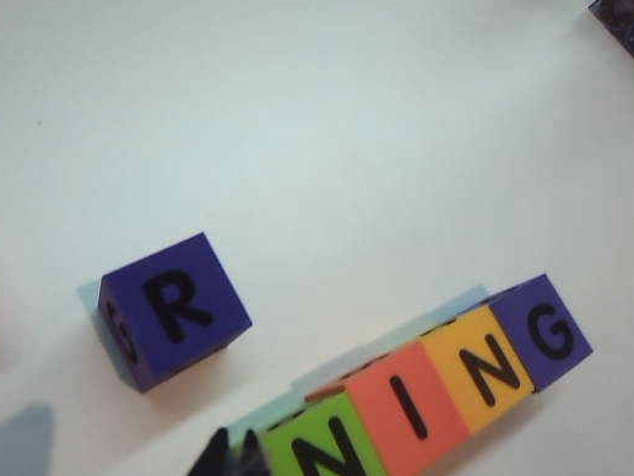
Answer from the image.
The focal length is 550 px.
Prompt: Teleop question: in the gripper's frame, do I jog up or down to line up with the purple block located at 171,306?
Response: Down.

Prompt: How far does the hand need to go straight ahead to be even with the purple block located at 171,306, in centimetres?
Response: ~13.4 centimetres.

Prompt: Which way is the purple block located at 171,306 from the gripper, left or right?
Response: Left.

